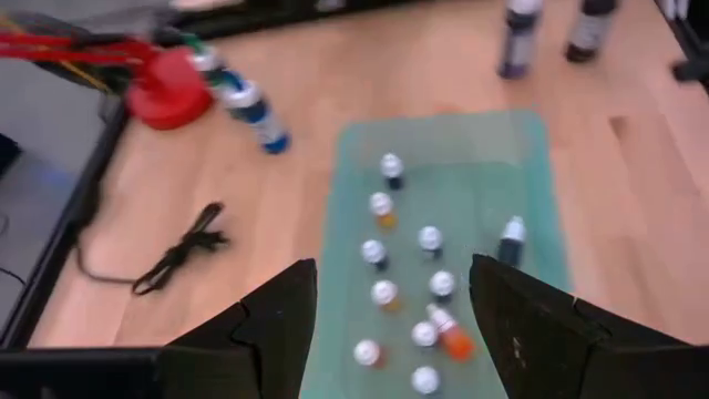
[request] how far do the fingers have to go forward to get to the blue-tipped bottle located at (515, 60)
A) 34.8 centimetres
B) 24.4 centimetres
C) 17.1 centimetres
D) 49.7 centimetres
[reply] A
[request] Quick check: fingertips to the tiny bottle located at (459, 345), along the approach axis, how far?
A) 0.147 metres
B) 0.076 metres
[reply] A
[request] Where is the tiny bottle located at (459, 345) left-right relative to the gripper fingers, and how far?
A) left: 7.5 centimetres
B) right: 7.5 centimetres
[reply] B
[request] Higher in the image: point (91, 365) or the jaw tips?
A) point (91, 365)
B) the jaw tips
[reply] B
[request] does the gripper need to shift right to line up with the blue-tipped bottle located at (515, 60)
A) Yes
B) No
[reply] A
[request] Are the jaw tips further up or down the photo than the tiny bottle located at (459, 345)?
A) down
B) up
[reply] B
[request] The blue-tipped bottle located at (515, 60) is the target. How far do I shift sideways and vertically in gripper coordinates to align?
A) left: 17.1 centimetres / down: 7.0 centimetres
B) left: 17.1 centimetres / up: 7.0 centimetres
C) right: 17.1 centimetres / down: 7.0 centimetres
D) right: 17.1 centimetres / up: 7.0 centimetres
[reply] D
